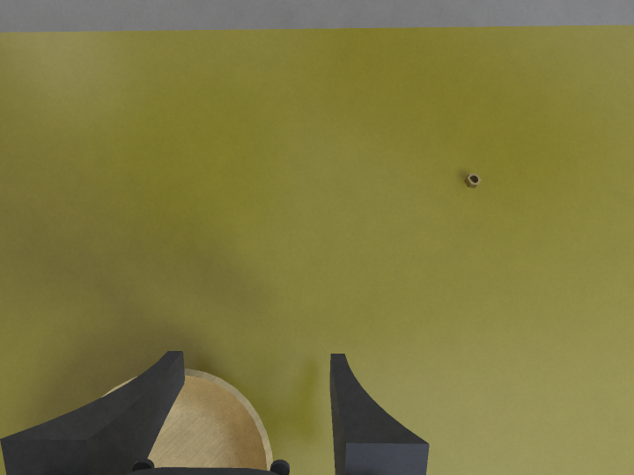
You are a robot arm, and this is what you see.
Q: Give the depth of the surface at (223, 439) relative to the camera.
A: Around 178 millimeters
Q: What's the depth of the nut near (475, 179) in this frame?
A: Around 263 millimeters
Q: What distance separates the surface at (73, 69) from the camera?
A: Around 252 millimeters
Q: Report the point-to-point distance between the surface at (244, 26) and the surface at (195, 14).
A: Around 186 millimeters
